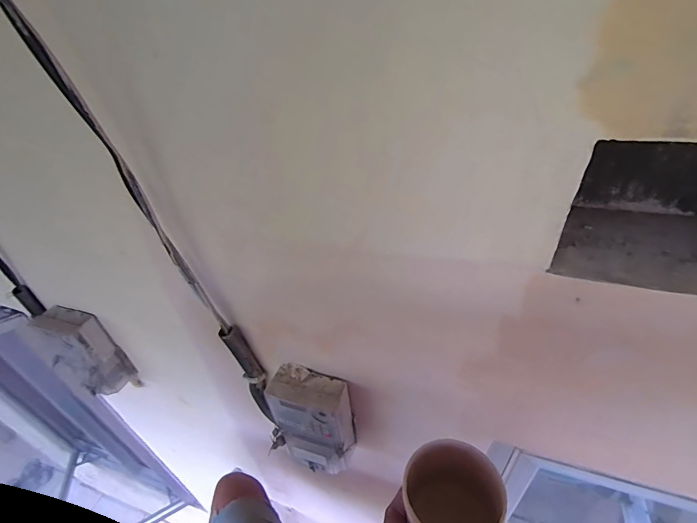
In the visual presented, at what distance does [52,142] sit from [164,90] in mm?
432

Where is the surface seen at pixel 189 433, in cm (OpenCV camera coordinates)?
(-41.5, 45.0, 94.2)

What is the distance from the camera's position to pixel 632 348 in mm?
352

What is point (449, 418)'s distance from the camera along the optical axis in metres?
0.54

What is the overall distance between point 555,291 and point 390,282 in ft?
0.52

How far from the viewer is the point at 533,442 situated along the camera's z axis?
0.53 m

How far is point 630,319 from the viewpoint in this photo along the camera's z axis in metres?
0.33

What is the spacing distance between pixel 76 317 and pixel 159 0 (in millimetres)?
641

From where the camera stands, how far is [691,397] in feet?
1.22

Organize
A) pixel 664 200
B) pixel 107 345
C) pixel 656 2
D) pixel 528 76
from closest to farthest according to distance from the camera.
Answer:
pixel 656 2 < pixel 528 76 < pixel 664 200 < pixel 107 345

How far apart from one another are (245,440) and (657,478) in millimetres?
891

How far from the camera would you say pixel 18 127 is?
54.9 cm

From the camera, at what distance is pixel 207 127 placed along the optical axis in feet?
1.28

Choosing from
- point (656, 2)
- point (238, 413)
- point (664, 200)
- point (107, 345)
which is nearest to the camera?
point (656, 2)

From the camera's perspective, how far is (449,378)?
0.47 m

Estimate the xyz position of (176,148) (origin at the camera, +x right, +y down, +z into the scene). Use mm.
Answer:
(-190, -125, 404)

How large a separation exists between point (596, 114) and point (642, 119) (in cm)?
2.6

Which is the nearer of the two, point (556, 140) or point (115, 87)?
point (556, 140)

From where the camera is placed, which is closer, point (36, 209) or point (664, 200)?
point (664, 200)

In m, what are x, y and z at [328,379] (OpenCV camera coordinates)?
(-0.031, 0.182, 0.557)

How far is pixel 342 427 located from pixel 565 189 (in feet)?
1.48

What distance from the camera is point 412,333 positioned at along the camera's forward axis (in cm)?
43.6

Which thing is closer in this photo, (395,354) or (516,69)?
(516,69)
